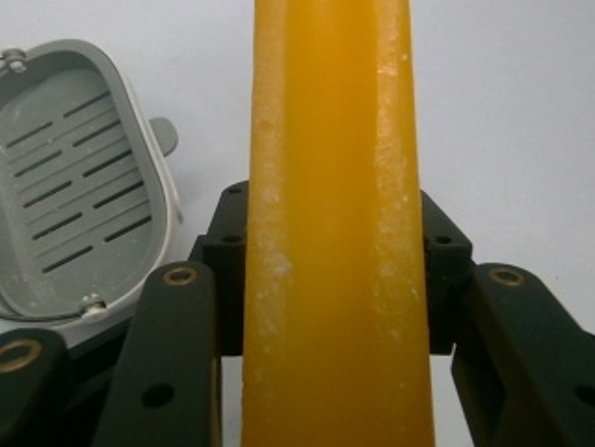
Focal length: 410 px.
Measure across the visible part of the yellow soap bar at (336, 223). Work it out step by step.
Real size ~ 3.2 cm
Opposite edges: (250, 223), (421, 223)
Apparent size = 421 - 250 = 171 px
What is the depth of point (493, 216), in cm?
23.7
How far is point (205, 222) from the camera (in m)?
0.22
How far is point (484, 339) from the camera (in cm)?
7.0
